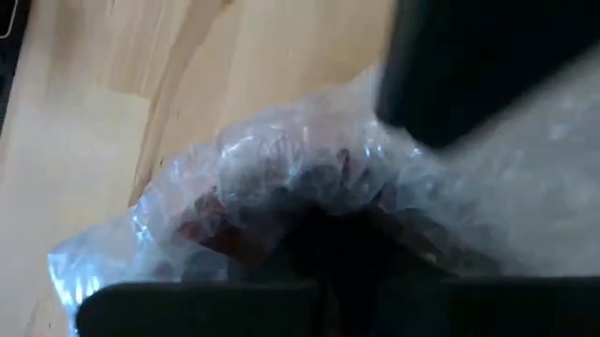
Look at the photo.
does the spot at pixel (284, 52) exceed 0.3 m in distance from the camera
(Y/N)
N
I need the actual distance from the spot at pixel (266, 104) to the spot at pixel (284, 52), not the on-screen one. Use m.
around 0.030 m
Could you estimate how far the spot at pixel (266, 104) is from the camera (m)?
around 0.170 m
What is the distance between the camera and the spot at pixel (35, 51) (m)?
around 0.189 m
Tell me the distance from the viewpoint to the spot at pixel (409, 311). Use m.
around 0.045 m
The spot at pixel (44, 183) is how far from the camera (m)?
around 0.187 m
